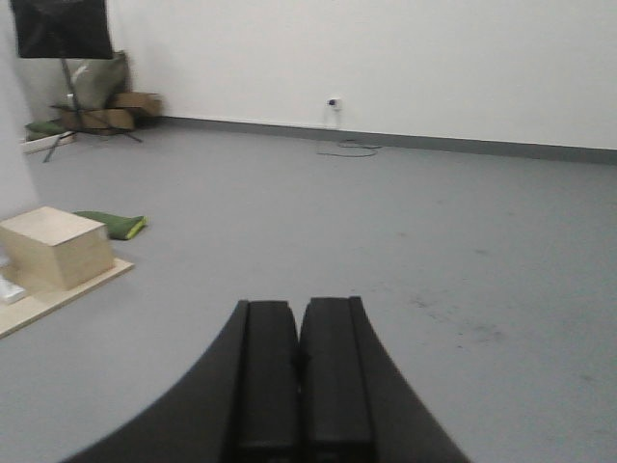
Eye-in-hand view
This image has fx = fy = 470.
In the depth comparison of the spot at pixel 599,338 and the spot at pixel 100,272, the closer one is the spot at pixel 599,338.
Straight-line distance, the spot at pixel 576,426 to the spot at pixel 376,114: 9 feet.
Relative to the camera, the spot at pixel 258,158 sits at a depth of 11 feet.
Of the two, the spot at pixel 380,78 and the spot at pixel 223,232, the one nearest the camera is the spot at pixel 223,232.
From where the picture was taken, the spot at pixel 576,426 is about 4 feet away.
